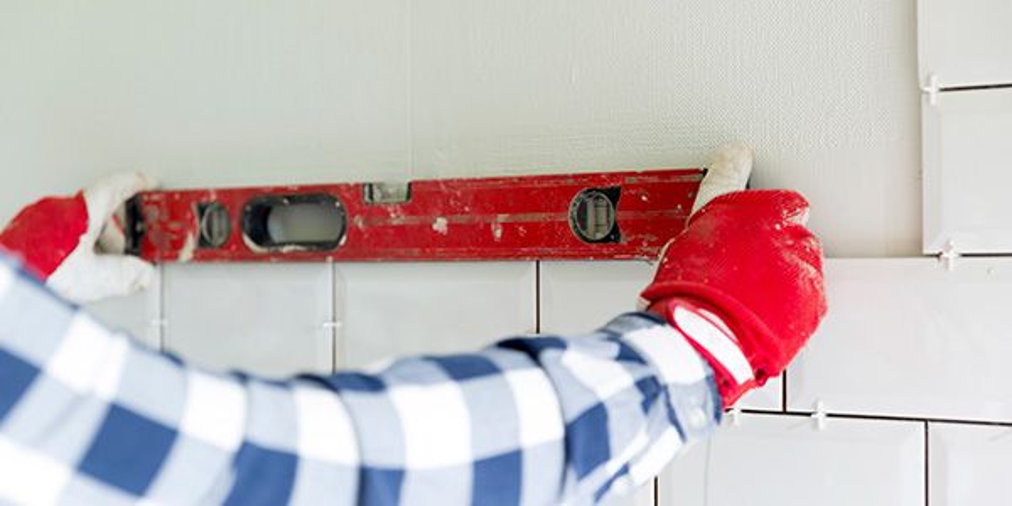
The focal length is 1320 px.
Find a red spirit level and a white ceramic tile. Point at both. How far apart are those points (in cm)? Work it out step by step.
Red spirit level: at (419, 220), depth ~ 110.7 cm
White ceramic tile: at (608, 301), depth ~ 105.0 cm
Gap in the image plane ~ 16.7 cm
Depth gap = 110.7 - 105.0 = 5.7 cm
Total distance = sqrt(gap in the image plane**2 + depth gap**2) = sqrt(16.7**2 + 5.7**2) = 17.6 cm
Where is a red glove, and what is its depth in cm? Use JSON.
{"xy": [742, 284], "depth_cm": 89.7}
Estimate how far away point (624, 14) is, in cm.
105.8
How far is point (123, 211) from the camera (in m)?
1.220
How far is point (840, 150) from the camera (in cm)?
100.2
